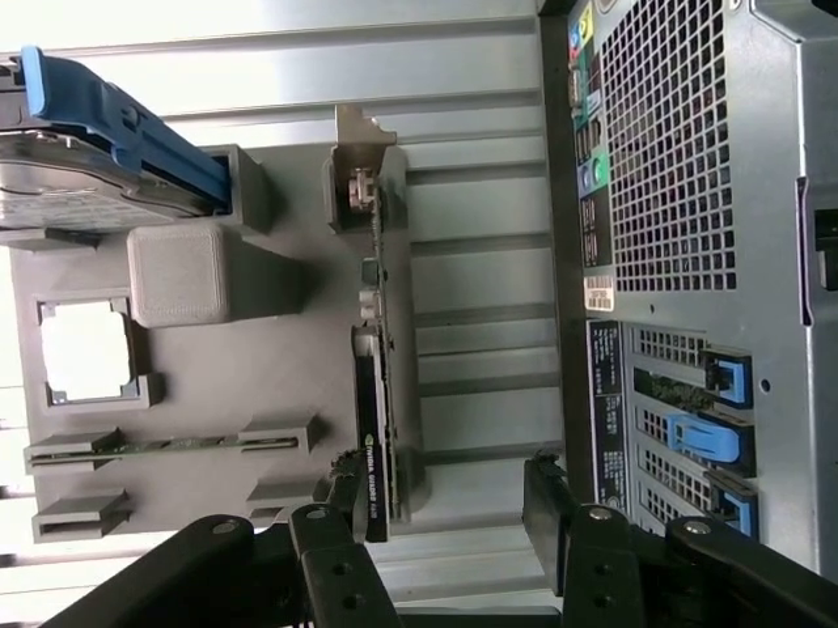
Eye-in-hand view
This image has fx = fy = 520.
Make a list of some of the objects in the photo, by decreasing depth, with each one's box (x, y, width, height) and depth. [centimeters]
- gray component tray: [12, 145, 411, 387], 28.2 cm
- hard drive: [0, 48, 229, 185], 14.3 cm

